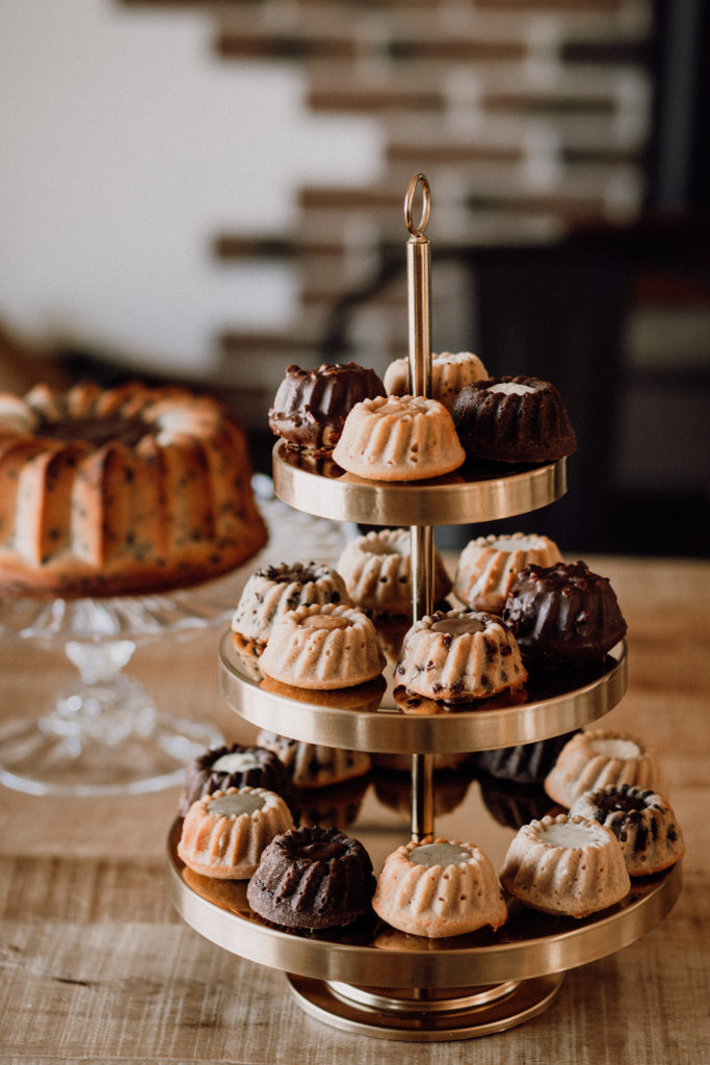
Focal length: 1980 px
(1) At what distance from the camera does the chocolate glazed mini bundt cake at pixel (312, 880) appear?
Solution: approximately 96.3 cm
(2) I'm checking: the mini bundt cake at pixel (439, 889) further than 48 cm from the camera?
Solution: yes
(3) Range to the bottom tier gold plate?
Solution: approximately 94.4 cm
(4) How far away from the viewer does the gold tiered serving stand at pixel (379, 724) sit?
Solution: approximately 94.7 cm
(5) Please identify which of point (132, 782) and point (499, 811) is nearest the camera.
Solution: point (499, 811)
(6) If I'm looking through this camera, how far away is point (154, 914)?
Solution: approximately 113.8 cm
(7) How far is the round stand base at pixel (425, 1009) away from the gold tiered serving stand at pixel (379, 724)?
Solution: approximately 17.0 cm
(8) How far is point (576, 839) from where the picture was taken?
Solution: approximately 99.1 cm
